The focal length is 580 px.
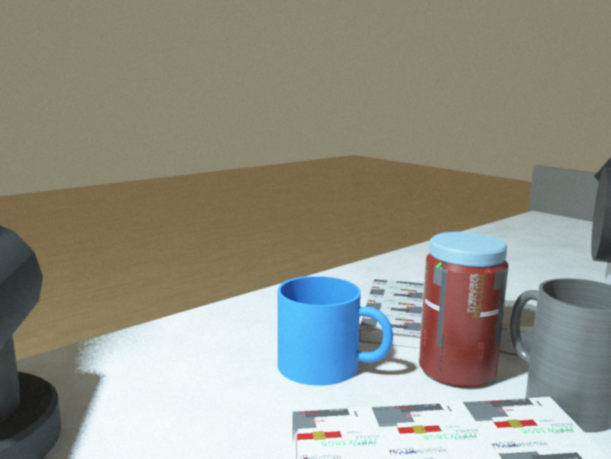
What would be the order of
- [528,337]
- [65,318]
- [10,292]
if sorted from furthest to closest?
1. [65,318]
2. [528,337]
3. [10,292]

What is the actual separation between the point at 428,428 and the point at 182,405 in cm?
22.5

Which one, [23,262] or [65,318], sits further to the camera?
[65,318]

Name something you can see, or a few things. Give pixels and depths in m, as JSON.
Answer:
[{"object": "jar", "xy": [463, 308], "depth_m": 0.548}, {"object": "mug", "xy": [323, 330], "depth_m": 0.559}]

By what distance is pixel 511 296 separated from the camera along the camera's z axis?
81.4cm

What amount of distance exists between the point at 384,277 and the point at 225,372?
1.180 ft

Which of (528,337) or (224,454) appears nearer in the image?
(224,454)

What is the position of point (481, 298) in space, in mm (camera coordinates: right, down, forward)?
(165, 65, 544)

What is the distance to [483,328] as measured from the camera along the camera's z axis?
55.3 centimetres

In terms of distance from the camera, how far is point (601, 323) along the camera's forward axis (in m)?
0.478

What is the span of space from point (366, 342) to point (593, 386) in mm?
246

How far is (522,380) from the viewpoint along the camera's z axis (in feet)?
1.934

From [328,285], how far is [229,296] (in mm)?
1887

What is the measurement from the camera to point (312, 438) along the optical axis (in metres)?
0.449

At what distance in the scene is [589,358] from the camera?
19.20 inches

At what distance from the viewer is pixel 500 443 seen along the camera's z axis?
446 millimetres

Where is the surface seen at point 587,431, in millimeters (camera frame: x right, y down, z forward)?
(245, 176, 504)

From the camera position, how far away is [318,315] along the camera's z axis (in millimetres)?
554
